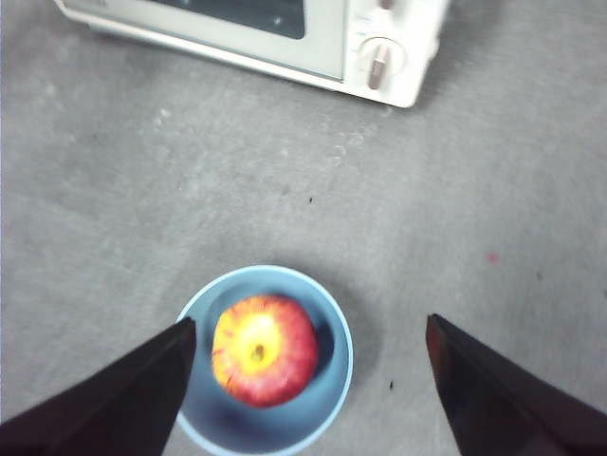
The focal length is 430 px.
- Is the blue bowl at pixel (229, 427) right of the claw?
- no
- As seen in the picture, which way should the gripper move horizontally to make room between itself and the apple?
- right
- What vertical direction in the picture is the blue bowl at pixel (229, 427) from the apple, up or down?
- down
- Does moving the gripper forward 61 mm result in the fingertips passing the apple?
- no
- If the gripper travels 70 mm the way it's pointing, do its fingertips pass the point level with the blue bowl at pixel (229, 427)?
- no
